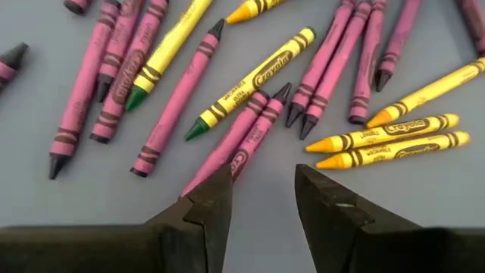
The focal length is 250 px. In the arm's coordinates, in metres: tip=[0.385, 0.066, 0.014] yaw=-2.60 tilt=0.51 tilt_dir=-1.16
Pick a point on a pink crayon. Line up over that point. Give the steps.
Pink crayon: pixel (66, 139)
Where the gripper would land: (258, 176)
Offset right in the image ≈ -0.092 m
Offset up in the image ≈ 0.017 m
Image right, in the arm's axes = (cos(yaw), sin(yaw)) = (cos(-2.60), sin(-2.60)) = (-0.857, -0.516)
Image up, in the arm's axes = (-sin(yaw), cos(yaw)) = (0.516, -0.857)
Move = offset right × image right + offset up × image up = -0.092 × (-0.857, -0.516) + 0.017 × (0.516, -0.857) = (0.088, 0.033) m
Target = tip + move = (0.385, 0.066) + (0.088, 0.033) = (0.473, 0.099) m
Distance to move = √(0.088² + 0.033²) = 0.094 m
Lined up before moving (within 0.02 m)? 0.094 ≥ 0.02, so no
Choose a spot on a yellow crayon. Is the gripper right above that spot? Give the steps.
Yellow crayon: pixel (374, 136)
Where the gripper would land: (258, 176)
Offset right in the image ≈ 0.063 m
Offset up in the image ≈ 0.022 m
Image right, in the arm's axes = (cos(yaw), sin(yaw)) = (cos(-2.60), sin(-2.60)) = (-0.857, -0.516)
Image up, in the arm's axes = (-sin(yaw), cos(yaw)) = (0.516, -0.857)
Move = offset right × image right + offset up × image up = 0.063 × (-0.857, -0.516) + 0.022 × (0.516, -0.857) = (-0.043, -0.051) m
Target = tip + move = (0.385, 0.066) + (-0.043, -0.051) = (0.342, 0.015) m
Distance to move = √((-0.043)² + (-0.051)²) = 0.067 m
Lined up (within 0.02 m)? 0.067 ≥ 0.02, so no
